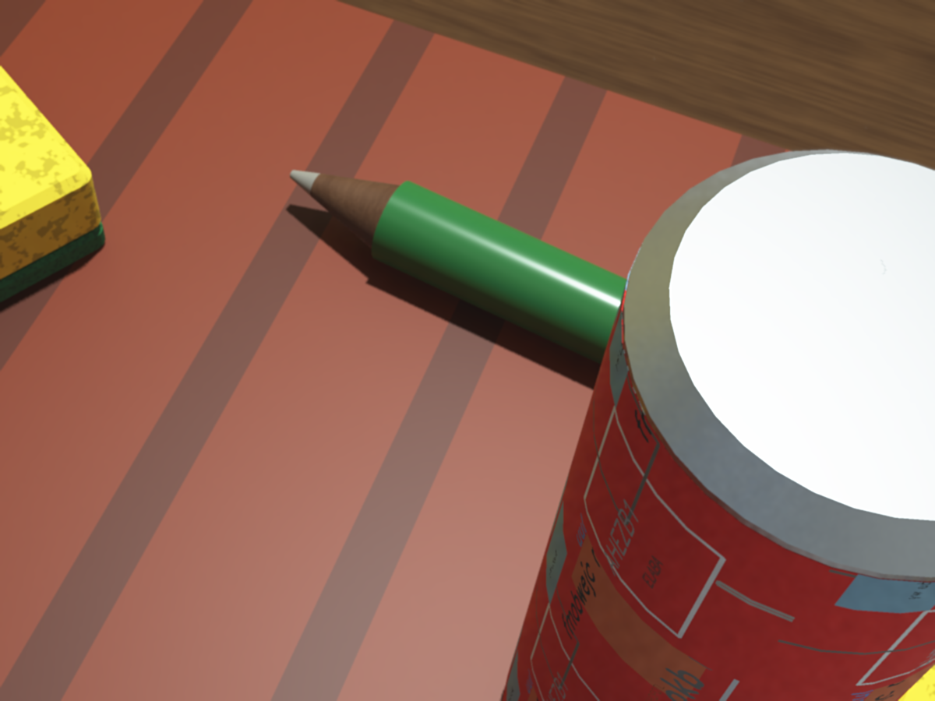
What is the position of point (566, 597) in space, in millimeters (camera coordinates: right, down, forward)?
(13, 33, 183)

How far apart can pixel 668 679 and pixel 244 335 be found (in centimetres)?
15.1

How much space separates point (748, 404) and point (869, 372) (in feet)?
0.044

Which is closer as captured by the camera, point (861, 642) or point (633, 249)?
point (861, 642)

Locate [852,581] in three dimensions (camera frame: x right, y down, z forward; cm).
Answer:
(3.7, 2.2, 13.3)

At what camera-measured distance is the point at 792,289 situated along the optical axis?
14.3cm

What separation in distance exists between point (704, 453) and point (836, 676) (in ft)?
0.121

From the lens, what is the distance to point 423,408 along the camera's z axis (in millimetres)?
288

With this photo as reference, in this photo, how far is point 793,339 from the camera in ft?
0.459

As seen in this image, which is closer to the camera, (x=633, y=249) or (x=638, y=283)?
(x=638, y=283)

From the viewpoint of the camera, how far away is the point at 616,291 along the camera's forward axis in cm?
28.5

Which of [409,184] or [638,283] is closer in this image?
[638,283]

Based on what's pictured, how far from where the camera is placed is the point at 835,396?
137 millimetres

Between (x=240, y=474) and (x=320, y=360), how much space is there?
0.031 metres

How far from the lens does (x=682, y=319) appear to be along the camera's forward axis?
140 millimetres

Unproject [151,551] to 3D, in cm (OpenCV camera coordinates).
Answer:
(-6.0, 3.8, 26.6)

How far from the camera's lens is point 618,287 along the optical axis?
0.937 ft

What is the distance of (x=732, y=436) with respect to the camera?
133mm

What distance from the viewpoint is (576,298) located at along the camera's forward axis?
11.20 inches

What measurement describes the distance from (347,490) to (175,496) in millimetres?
33
